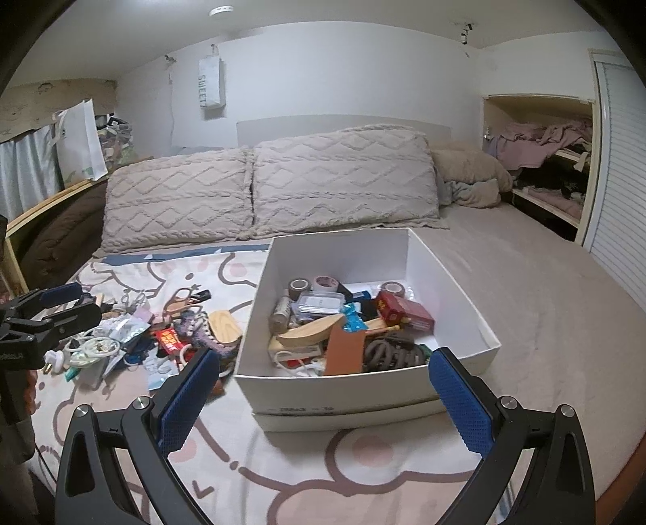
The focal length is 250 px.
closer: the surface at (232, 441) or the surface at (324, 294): the surface at (232, 441)
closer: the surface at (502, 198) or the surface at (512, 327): the surface at (512, 327)
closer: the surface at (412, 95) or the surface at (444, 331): the surface at (444, 331)
